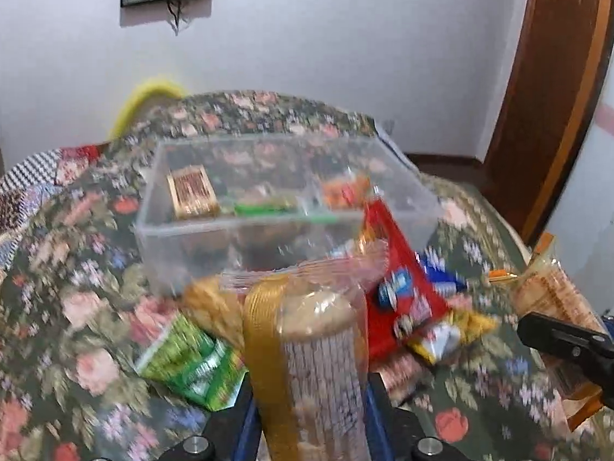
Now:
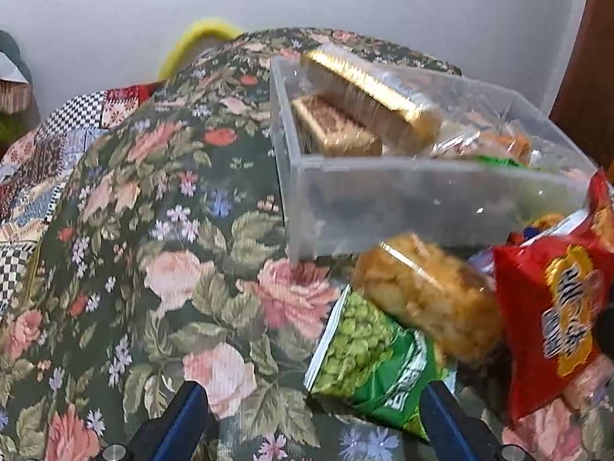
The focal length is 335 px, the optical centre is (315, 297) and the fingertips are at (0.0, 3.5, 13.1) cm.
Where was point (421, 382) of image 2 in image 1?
[218, 376]
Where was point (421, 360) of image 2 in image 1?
[216, 360]
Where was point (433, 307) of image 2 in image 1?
[229, 324]
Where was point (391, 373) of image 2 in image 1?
[194, 368]
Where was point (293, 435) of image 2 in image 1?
[135, 407]
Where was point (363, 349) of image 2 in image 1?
[175, 351]
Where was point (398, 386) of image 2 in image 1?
[198, 377]
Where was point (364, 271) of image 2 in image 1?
[187, 301]
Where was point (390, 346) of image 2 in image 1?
[198, 350]
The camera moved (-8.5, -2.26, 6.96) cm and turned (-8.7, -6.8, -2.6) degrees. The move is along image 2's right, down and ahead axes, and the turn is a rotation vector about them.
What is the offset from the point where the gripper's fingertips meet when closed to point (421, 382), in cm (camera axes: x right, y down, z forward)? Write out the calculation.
In image 1: (218, 376)
Lens distortion: too large to triangulate
Depth by eye ~ 13.9 cm
Right of the camera ~ 4.7 cm
Down from the camera ~ 3.8 cm
Offset = (right, down, depth) - fingertips = (4.7, 3.8, 13.9) - (0.0, 3.5, 13.1) = (4.7, 0.3, 0.8) cm
Between the fingers? maybe
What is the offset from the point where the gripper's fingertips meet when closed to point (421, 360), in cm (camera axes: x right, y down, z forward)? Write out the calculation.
In image 1: (216, 360)
Lens distortion: small
Without the rotation = (216, 360) rotated by (8.7, 6.8, 2.6) degrees = (258, 304)
Shift in x = 258 - 421 = -163 px
Pixels from centre = 258 - 315 = -57 px
Depth = (focal length * move right - pixels from centre * move ahead) / shift = (335 * (-8.5) - (-57) * 6.96) / (-163) = (-2847.5 - (-396.72)) / (-163) = -2450.78 / (-163) = 15.0 cm
Right of the camera ~ 5.0 cm
Down from the camera ~ 3.0 cm
Offset = (right, down, depth) - fingertips = (5.0, 3.0, 15.0) - (0.0, 3.5, 13.1) = (5.0, -0.5, 1.9) cm
Between the fingers? no
